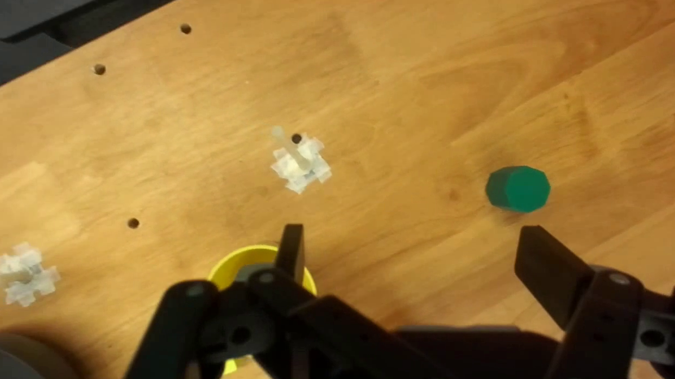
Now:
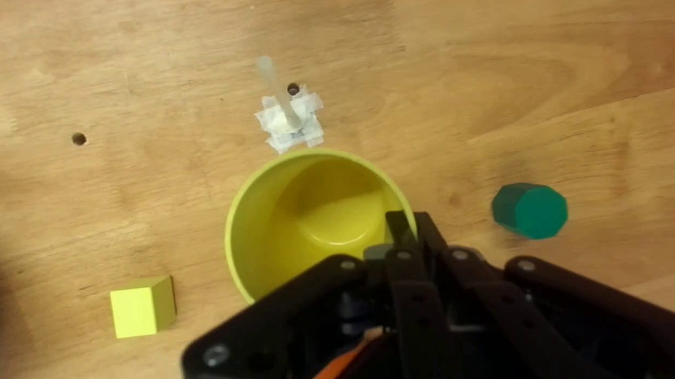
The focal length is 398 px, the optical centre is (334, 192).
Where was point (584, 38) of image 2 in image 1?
[523, 36]
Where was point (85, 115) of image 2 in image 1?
[134, 203]
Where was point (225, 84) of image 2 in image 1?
[241, 149]
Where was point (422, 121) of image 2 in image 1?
[408, 137]
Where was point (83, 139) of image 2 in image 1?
[136, 222]
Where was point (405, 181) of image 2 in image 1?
[408, 190]
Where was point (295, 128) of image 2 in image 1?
[306, 170]
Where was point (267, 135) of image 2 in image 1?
[285, 181]
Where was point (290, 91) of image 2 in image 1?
[295, 141]
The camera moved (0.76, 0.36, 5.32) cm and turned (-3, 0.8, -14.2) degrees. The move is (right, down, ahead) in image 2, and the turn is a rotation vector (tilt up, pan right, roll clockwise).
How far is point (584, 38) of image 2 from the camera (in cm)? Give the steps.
In image 1: (523, 36)
Lens distortion: small
With the camera's turn undone = (523, 36) rotated by (3, -0.8, 14.2) degrees = (555, 64)
Shift in x = 555 − 584 = -29 px
Pixels from centre = 555 − 334 = 221 px
Depth = (focal length × move right − pixels from centre × move ahead) ÷ shift = (398 × 0.76 − 221 × 5.32) ÷ (-29) = (302.48 − 1175.72) ÷ (-29) = -873.24 ÷ (-29) = 30.1 cm
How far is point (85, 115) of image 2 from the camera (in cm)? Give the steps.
In image 1: (134, 203)
Lens distortion: small
With the camera's turn undone = (134, 203) rotated by (3, -0.8, 14.2) degrees = (132, 132)
Shift in x = 132 − 85 = 47 px
Pixels from centre = 132 − 334 = -202 px
Depth = (focal length × move right − pixels from centre × move ahead) ÷ shift = (398 × 0.76 − (-202) × 5.32) ÷ 47 = (302.48 − (-1074.64)) ÷ 47 = 1377.12 ÷ 47 = 29.3 cm
